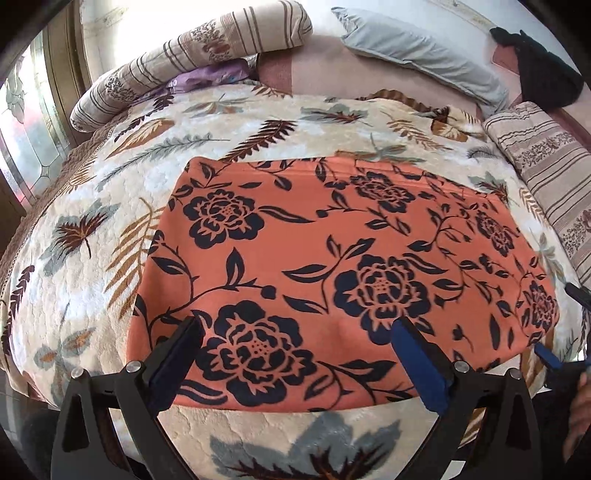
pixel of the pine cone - pine cone not found
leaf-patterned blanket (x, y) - (110,206)
